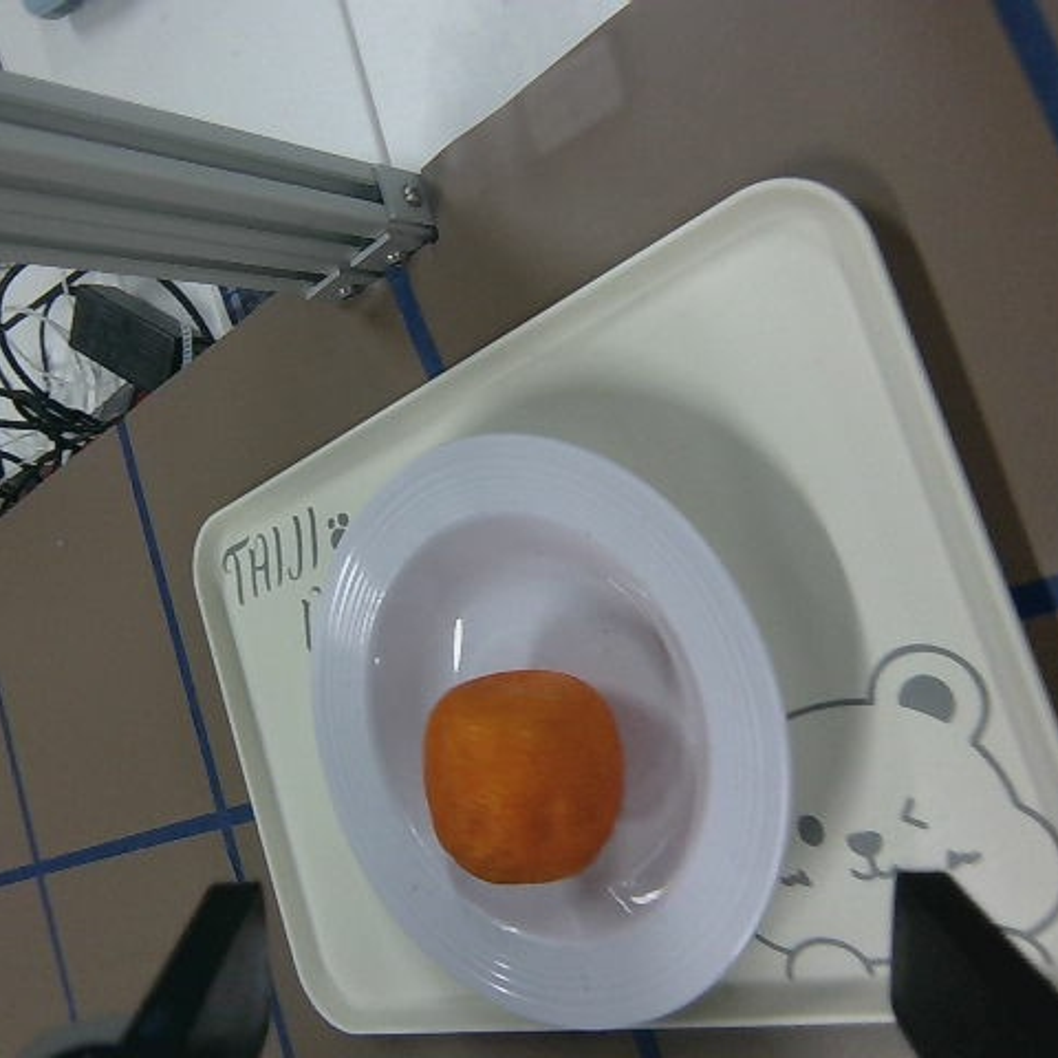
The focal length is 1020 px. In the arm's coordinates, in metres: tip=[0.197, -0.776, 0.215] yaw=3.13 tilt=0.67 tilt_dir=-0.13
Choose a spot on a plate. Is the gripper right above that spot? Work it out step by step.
Plate: pixel (514, 549)
Where the gripper would land: (935, 701)
Error right in the picture ≈ -0.162 m
Error up in the picture ≈ 0.045 m
Picture right, in the arm's axes = (cos(yaw), sin(yaw)) = (cos(3.13), sin(3.13)) = (-1.000, 0.012)
Picture up, in the arm's axes = (-sin(yaw), cos(yaw)) = (-0.012, -1.000)
Move = error right × picture right + error up × picture up = -0.162 × (-1.000, 0.012) + 0.045 × (-0.012, -1.000) = (0.161, -0.047) m
Target = tip + move = (0.197, -0.776) + (0.161, -0.047) = (0.358, -0.823) m
Distance to move = √(0.161² + (-0.047)²) = 0.168 m
Lined up (within 0.02 m)? 0.168 ≥ 0.02, so no
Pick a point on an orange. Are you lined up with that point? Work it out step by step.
Orange: pixel (523, 750)
Where the gripper would land: (935, 701)
Error right in the picture ≈ -0.114 m
Error up in the picture ≈ -0.018 m
Picture right, in the arm's axes = (cos(yaw), sin(yaw)) = (cos(3.13), sin(3.13)) = (-1.000, 0.012)
Picture up, in the arm's axes = (-sin(yaw), cos(yaw)) = (-0.012, -1.000)
Move = error right × picture right + error up × picture up = -0.114 × (-1.000, 0.012) + (-0.018) × (-0.012, -1.000) = (0.114, 0.017) m
Target = tip + move = (0.197, -0.776) + (0.114, 0.017) = (0.311, -0.759) m
Distance to move = √(0.114² + 0.017²) = 0.115 m
Lined up (within 0.02 m)? 0.115 ≥ 0.02, so no
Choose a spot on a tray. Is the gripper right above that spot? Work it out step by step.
Tray: pixel (739, 364)
Where the gripper would land: (935, 701)
Error right in the picture ≈ -0.061 m
Error up in the picture ≈ 0.110 m
Picture right, in the arm's axes = (cos(yaw), sin(yaw)) = (cos(3.13), sin(3.13)) = (-1.000, 0.012)
Picture up, in the arm's axes = (-sin(yaw), cos(yaw)) = (-0.012, -1.000)
Move = error right × picture right + error up × picture up = -0.061 × (-1.000, 0.012) + 0.110 × (-0.012, -1.000) = (0.060, -0.111) m
Target = tip + move = (0.197, -0.776) + (0.060, -0.111) = (0.257, -0.887) m
Distance to move = √(0.060² + (-0.111)²) = 0.126 m
Lined up (within 0.02 m)? 0.126 ≥ 0.02, so no
